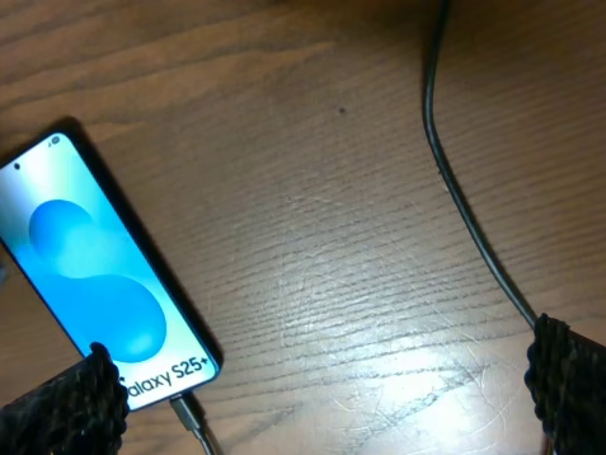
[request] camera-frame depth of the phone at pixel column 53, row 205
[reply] 214 mm
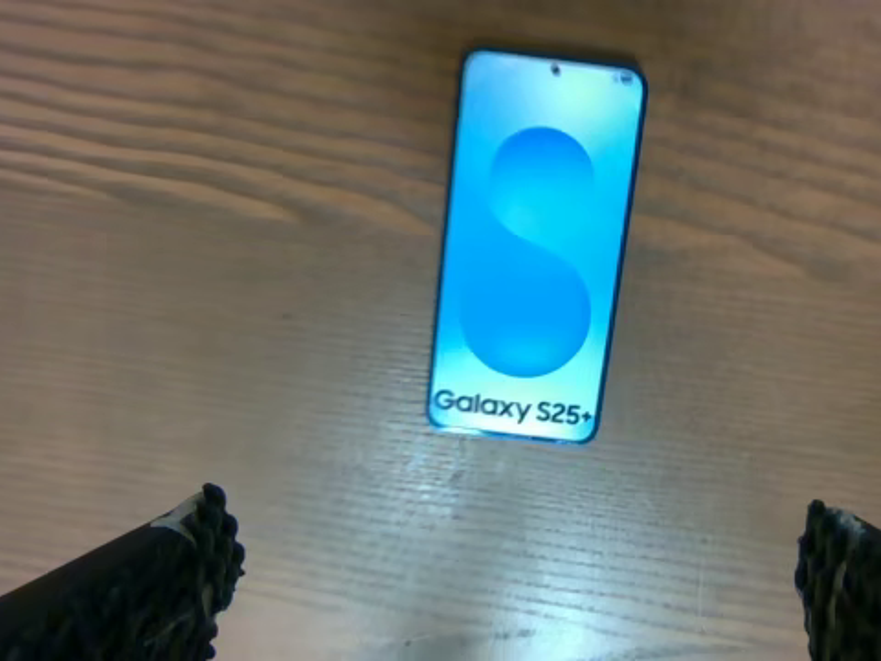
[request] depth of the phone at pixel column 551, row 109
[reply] 237 mm
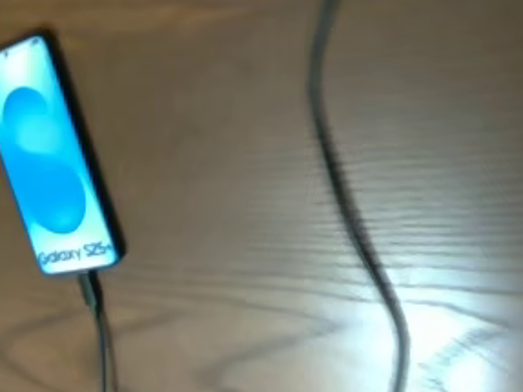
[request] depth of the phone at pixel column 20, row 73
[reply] 383 mm
